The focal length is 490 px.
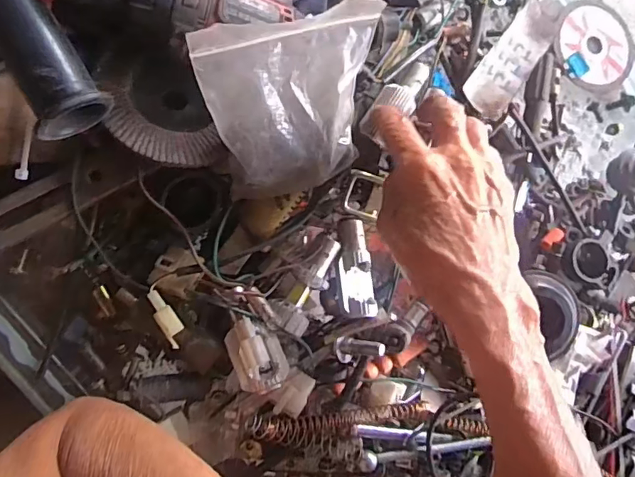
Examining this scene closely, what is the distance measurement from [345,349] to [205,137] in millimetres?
176

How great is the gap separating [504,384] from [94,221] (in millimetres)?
275

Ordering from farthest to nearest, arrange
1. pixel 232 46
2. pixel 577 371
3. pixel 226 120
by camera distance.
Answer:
pixel 577 371
pixel 226 120
pixel 232 46

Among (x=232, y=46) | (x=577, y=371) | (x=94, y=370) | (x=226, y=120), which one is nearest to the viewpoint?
(x=232, y=46)

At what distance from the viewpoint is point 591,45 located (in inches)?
17.00

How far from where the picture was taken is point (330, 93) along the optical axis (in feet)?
0.909

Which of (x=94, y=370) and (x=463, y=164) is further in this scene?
(x=94, y=370)

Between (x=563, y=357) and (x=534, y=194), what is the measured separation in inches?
5.02

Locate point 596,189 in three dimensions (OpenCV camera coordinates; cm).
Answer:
(22.2, -3.9, 41.5)

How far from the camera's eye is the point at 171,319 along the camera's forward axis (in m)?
0.302

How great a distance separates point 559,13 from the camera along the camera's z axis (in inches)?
16.62

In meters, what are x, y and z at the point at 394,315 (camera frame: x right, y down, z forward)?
(0.056, 0.057, 0.371)

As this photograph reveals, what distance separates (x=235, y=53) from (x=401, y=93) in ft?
0.514

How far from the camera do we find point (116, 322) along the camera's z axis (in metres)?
0.321

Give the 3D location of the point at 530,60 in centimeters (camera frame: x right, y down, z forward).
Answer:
(16.3, -13.8, 39.7)

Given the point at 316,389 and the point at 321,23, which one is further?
the point at 316,389

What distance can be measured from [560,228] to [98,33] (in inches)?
14.71

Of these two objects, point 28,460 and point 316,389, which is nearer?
point 28,460

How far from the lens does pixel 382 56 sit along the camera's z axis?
0.362 meters

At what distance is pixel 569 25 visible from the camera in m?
0.426

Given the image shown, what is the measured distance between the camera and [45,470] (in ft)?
0.782

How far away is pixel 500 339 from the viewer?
267 mm

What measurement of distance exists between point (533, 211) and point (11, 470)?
1.275ft
